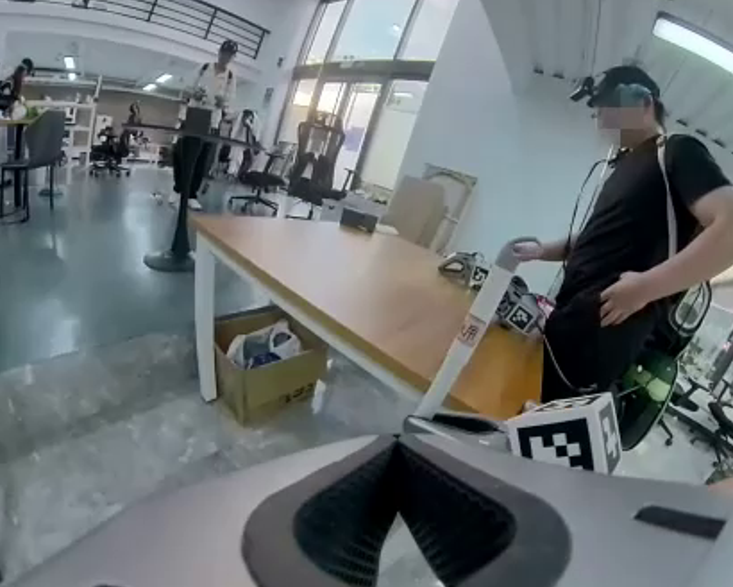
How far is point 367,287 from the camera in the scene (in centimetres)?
64.1

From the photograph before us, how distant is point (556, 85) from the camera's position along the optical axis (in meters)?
2.183

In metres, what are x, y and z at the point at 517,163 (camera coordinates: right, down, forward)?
(1.693, -1.505, 2.650)

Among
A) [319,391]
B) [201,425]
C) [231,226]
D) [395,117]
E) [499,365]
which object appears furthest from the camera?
[395,117]

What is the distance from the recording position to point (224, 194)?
12.100ft

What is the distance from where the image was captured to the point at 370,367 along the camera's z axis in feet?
1.494

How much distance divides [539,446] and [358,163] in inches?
182.45

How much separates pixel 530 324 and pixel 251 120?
3519mm

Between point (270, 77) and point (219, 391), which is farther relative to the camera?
point (270, 77)

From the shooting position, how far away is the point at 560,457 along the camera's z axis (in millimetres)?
147

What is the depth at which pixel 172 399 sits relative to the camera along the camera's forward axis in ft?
3.185

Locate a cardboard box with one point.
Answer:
(265,358)

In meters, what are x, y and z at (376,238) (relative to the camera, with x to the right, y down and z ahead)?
(0.043, -0.250, 1.221)

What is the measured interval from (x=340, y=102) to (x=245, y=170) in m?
2.414

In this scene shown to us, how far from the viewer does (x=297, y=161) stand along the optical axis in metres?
2.546

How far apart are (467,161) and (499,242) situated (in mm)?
1063

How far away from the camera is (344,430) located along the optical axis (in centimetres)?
114.0

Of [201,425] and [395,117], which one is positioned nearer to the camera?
[201,425]
